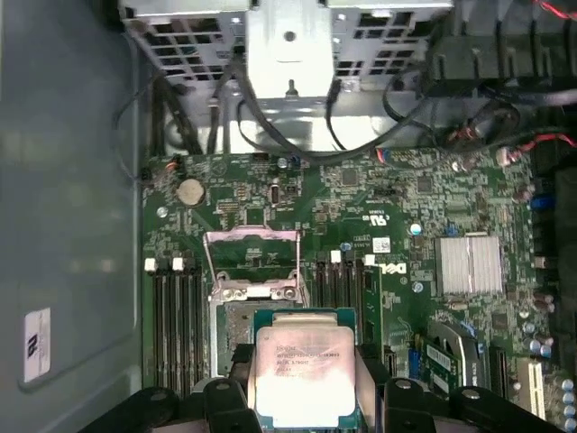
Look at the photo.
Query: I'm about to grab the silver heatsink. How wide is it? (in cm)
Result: 4.5 centimetres
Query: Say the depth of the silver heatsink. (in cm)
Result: 26.2 centimetres
